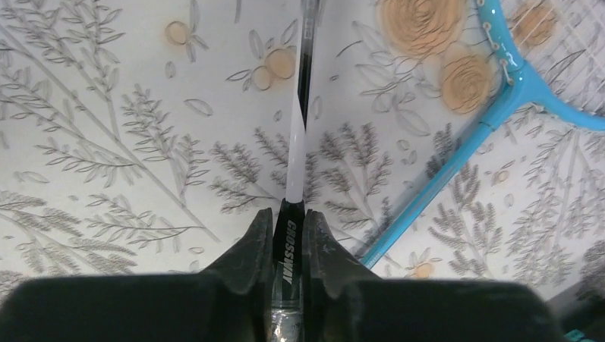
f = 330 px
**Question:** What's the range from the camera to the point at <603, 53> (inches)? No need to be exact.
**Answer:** 6

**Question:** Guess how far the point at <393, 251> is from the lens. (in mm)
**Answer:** 179

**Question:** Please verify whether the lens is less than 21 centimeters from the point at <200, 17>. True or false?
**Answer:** True.

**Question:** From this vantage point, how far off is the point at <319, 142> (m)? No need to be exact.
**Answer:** 0.15

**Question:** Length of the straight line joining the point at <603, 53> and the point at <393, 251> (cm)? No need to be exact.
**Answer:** 14

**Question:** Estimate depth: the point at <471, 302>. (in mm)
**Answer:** 32

